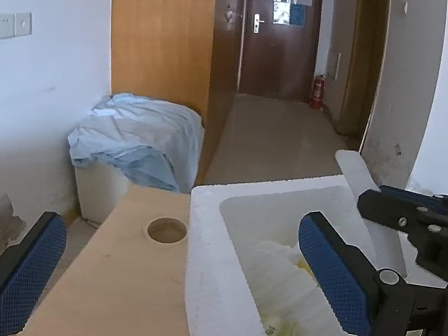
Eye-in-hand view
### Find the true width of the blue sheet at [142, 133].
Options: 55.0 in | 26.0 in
26.0 in

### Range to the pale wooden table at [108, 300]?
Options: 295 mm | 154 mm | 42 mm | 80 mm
295 mm

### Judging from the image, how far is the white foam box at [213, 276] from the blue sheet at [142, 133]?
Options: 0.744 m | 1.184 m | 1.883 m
1.184 m

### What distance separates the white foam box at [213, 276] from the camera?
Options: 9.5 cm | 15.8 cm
15.8 cm

